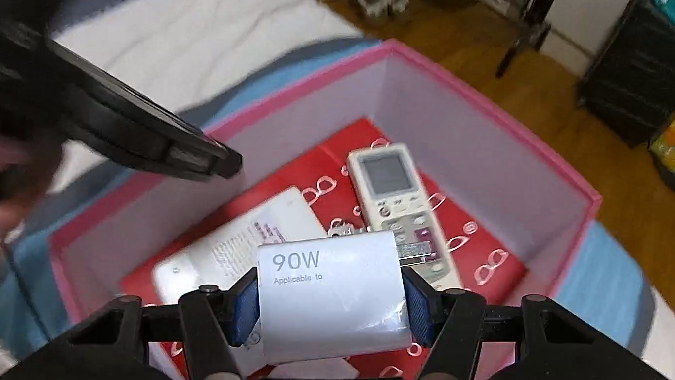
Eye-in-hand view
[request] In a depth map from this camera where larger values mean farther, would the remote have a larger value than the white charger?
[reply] yes
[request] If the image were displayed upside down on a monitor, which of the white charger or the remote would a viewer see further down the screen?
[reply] the remote
